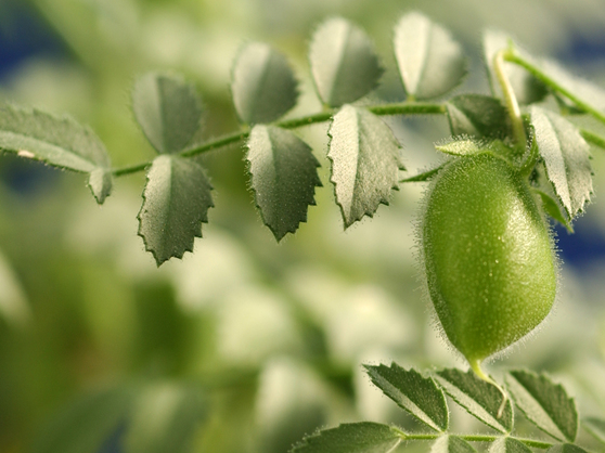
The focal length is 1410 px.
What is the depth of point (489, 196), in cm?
14.9
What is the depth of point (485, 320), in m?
0.15
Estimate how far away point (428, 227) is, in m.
0.15
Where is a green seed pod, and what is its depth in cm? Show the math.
Pixel: (486, 255)
Opposite edges: (475, 155), (494, 352)
Size in the image = √((494 − 475)² + (352 − 155)²) = 198 px
True size ≈ 2.1 cm
Depth = focal length × true size ÷ size in the image = 1410 × 2.1 ÷ 198 = 15.0 cm
